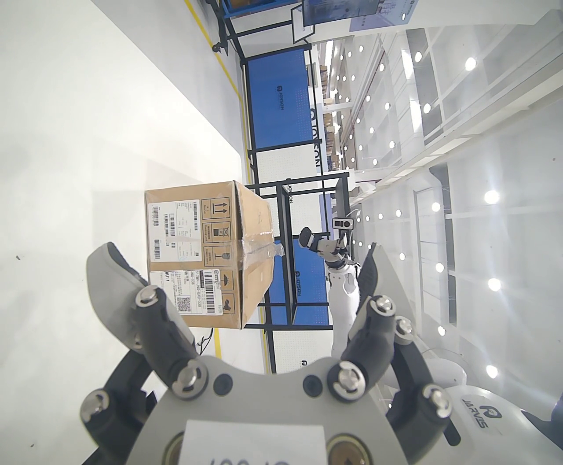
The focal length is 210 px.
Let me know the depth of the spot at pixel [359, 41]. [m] 3.98 m
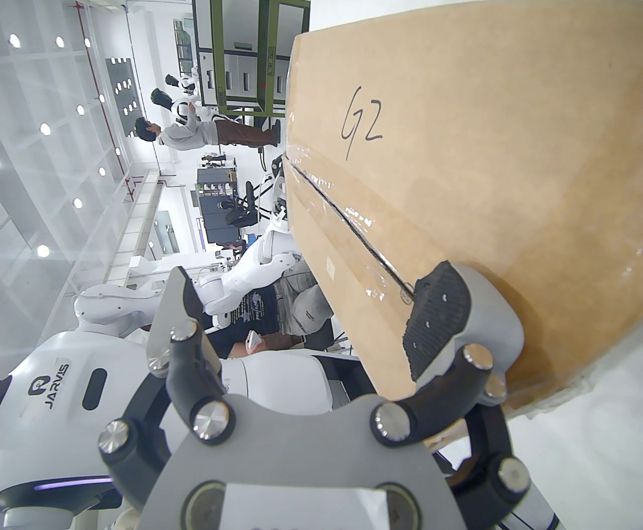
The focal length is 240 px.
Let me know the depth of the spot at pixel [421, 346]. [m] 0.08 m
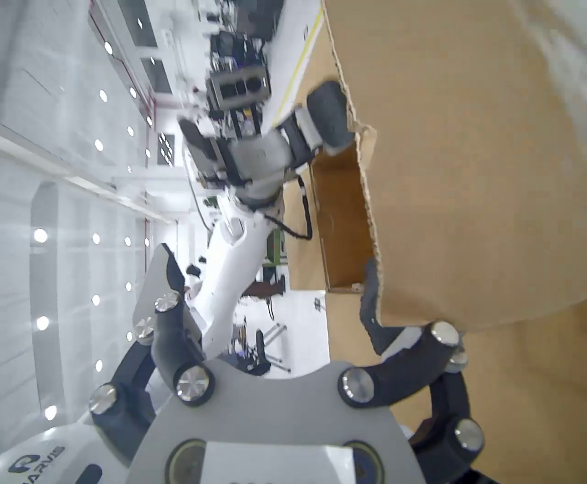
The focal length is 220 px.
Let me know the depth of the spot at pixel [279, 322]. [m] 3.56 m
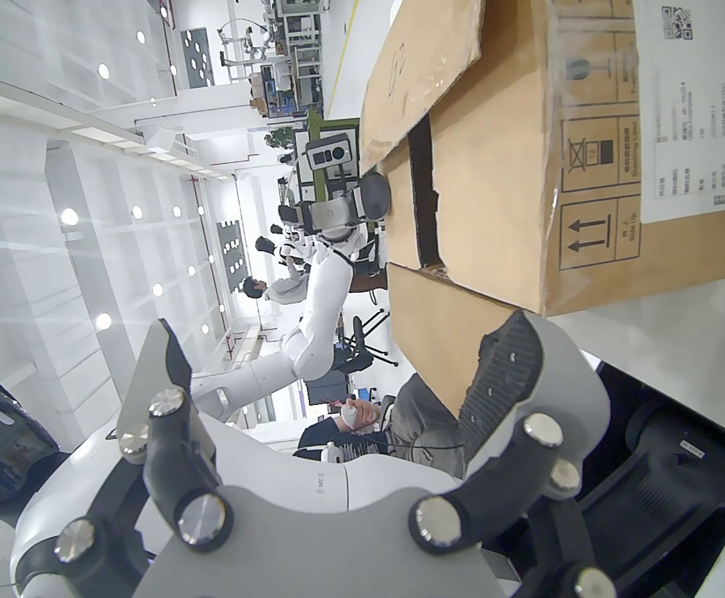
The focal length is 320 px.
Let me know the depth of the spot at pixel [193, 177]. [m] 6.35 m
